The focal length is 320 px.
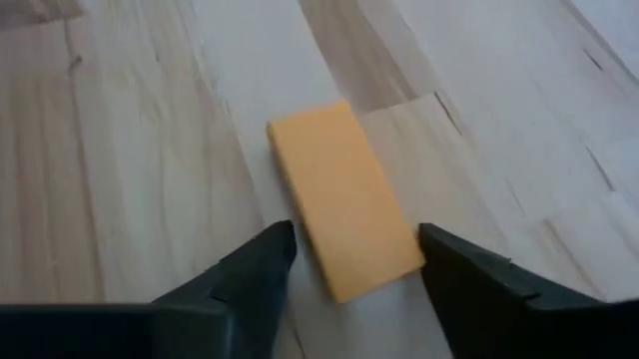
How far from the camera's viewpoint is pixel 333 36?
0.134m

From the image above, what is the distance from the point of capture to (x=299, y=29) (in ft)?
0.438

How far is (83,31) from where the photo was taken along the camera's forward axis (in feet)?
0.410

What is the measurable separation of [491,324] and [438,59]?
4.14 inches

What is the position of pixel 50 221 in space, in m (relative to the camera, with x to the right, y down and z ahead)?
(-0.085, 0.012, 0.101)

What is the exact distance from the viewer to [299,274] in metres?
0.099

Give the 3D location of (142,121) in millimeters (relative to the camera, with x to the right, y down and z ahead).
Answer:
(-64, -22, 114)

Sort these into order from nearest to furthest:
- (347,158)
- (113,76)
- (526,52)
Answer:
(347,158)
(113,76)
(526,52)

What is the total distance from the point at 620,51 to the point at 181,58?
0.188 metres

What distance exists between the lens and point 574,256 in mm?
111

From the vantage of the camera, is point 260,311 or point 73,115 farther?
point 73,115

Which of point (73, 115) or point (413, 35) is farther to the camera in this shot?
point (413, 35)

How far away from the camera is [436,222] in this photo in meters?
0.111

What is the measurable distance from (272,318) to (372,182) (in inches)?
1.85

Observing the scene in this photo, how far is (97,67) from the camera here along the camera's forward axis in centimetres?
12.0

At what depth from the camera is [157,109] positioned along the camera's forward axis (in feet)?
0.382

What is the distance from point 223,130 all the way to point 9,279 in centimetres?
7.6

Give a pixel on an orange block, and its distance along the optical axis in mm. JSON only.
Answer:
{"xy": [342, 199], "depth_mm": 93}
